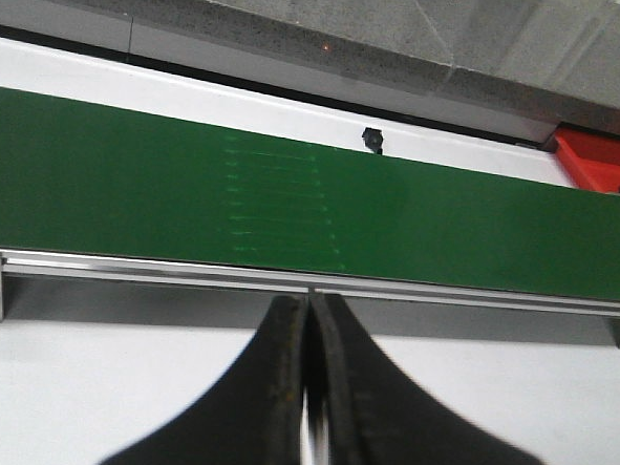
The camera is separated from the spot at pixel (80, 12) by 52.5cm.
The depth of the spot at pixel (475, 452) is 6.2cm.
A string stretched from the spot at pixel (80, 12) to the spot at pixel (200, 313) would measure 35.5cm.
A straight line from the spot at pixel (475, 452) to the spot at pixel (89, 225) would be 30.5cm long.
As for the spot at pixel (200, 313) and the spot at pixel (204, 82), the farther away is the spot at pixel (204, 82).
